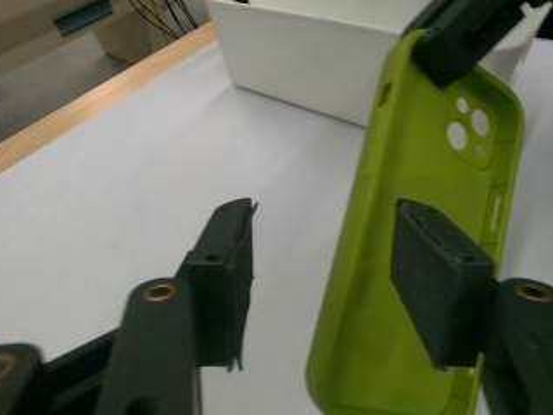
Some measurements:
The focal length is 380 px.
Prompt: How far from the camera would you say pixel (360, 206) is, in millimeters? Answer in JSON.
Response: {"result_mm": 133}

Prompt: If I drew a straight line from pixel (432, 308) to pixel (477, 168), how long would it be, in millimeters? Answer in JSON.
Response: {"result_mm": 124}

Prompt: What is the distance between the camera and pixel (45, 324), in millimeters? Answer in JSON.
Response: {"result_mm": 246}

